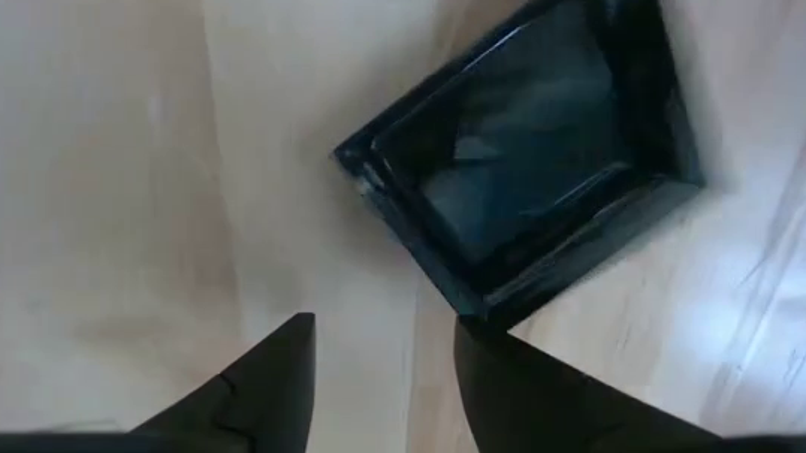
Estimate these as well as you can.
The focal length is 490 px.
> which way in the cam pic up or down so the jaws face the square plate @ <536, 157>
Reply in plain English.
To line up on the square plate @ <536, 157>, the camera view shows the gripper should go up.
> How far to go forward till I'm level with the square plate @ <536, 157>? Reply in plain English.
Only counting the approach direction, the square plate @ <536, 157> is forward of the fingertip plane by 11 mm.
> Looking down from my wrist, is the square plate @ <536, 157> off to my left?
no
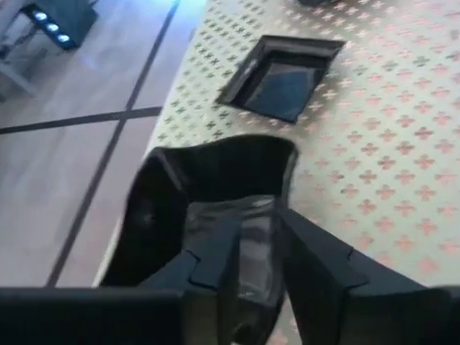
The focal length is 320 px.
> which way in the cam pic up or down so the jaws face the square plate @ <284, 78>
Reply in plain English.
To line up on the square plate @ <284, 78>, the camera view shows the gripper should go up.
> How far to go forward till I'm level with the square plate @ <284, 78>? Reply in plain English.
Only counting the approach direction, the square plate @ <284, 78> is forward of the fingertip plane by 119 mm.
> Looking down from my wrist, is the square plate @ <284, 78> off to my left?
no
